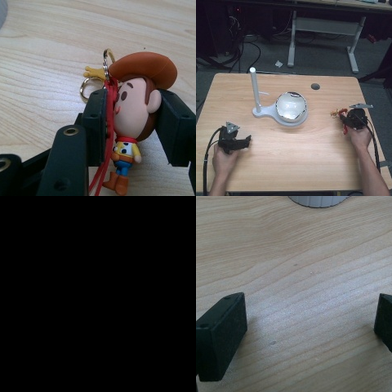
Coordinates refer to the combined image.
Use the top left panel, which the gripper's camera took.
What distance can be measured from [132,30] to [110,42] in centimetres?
2.8

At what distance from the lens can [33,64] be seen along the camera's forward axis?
0.558 feet

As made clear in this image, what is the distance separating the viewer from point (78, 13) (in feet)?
0.66

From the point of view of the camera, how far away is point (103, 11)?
0.20 m

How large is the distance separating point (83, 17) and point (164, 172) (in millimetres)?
172

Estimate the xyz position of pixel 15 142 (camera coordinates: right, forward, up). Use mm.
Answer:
(-59, 136, -32)

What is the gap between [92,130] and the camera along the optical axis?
0.244ft

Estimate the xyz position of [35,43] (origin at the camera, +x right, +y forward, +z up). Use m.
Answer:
(-0.061, 0.182, 0.054)

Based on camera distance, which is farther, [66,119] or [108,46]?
[108,46]

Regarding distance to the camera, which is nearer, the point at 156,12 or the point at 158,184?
the point at 158,184

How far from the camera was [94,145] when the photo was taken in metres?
0.08

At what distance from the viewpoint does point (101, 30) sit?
0.18m

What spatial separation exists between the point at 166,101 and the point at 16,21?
18.8 cm

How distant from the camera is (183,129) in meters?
0.07

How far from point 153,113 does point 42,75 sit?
111 millimetres

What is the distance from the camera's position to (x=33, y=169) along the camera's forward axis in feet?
0.22

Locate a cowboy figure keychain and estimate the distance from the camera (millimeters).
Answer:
(136, 106), 89 millimeters

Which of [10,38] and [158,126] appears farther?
[10,38]
